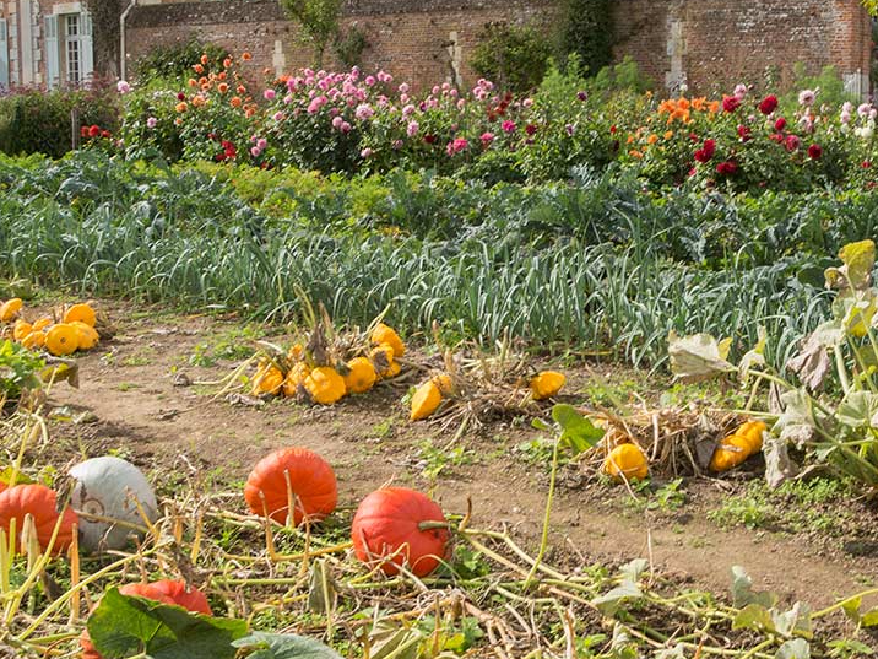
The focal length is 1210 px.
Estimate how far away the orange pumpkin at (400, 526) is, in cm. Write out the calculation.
Edges: (351, 536), (449, 536)
True span ≈ 18.0 cm
Span in the image = 449 − 351 = 98 px
Distance = focal length × true span / span in the image = 1210 × 18.0 / 98 = 222.2 cm
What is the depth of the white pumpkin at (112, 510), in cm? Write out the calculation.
Edges: (112, 456), (112, 550)
True span ≈ 17.9 cm
Span in the image = 550 − 456 = 94 px
Distance = focal length × true span / span in the image = 1210 × 17.9 / 94 = 230.4 cm
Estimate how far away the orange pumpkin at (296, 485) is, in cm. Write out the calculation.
Edges: (243, 492), (337, 492)
True span ≈ 19.3 cm
Span in the image = 337 − 243 = 94 px
Distance = focal length × true span / span in the image = 1210 × 19.3 / 94 = 248.4 cm
